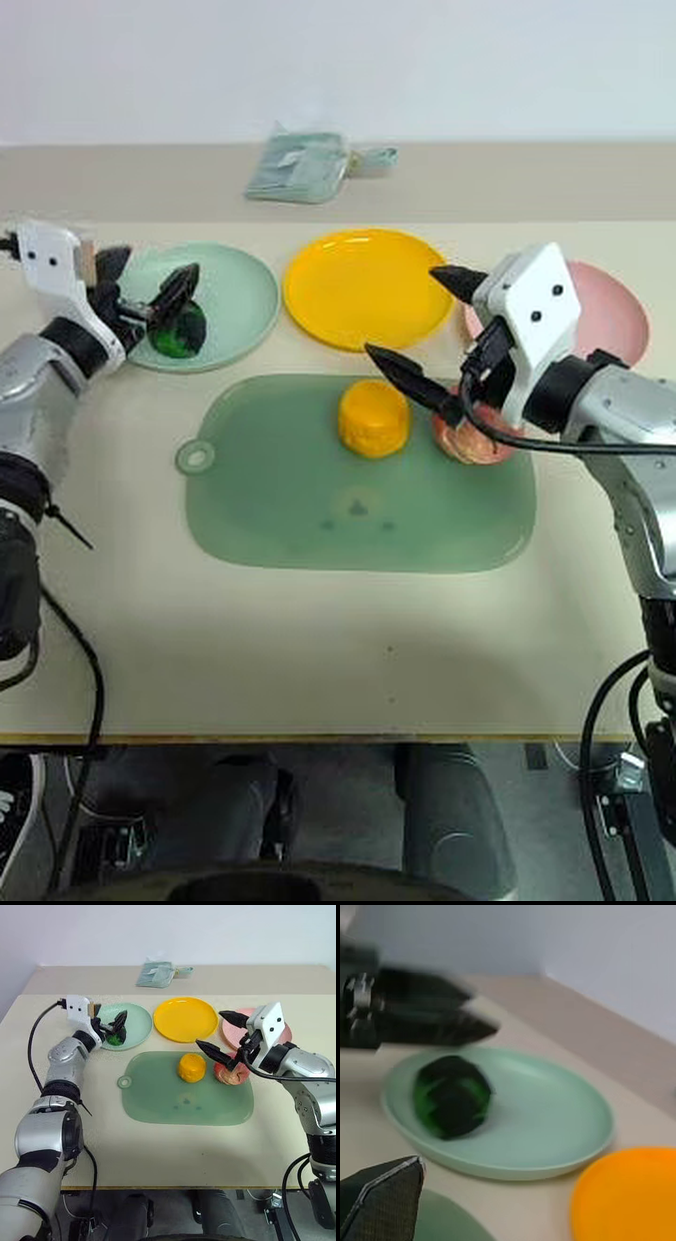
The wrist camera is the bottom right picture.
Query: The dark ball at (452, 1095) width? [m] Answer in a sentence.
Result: I'd put it at 0.062m.
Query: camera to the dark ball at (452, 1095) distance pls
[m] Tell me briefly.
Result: Somewhere near 0.377m.
